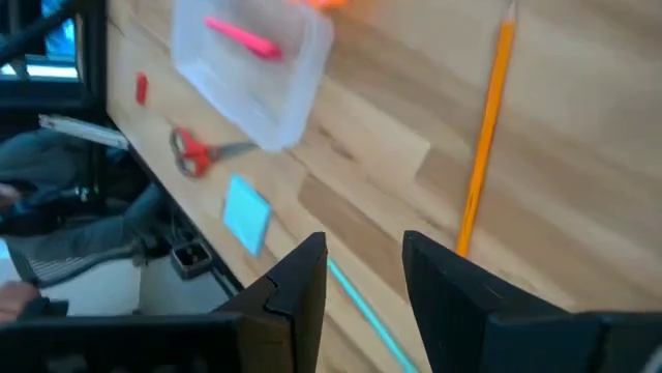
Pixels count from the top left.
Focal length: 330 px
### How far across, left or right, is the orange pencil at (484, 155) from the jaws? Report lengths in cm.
Right: 9.1 centimeters

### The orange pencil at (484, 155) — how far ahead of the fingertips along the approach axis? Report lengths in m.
0.128 meters

